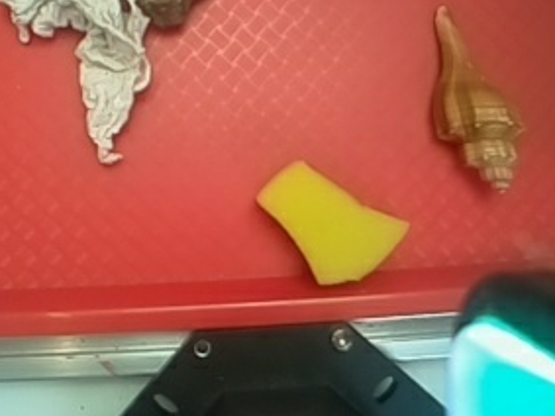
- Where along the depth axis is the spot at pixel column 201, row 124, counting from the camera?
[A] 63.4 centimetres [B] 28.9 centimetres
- B
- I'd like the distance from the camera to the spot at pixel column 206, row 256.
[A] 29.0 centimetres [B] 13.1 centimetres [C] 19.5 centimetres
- A
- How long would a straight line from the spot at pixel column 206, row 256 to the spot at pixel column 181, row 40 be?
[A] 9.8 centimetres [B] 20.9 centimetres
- A
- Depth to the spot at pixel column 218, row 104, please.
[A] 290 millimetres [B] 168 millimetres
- A
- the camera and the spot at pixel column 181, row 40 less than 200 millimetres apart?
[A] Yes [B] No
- B
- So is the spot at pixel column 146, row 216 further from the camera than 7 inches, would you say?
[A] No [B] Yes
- B
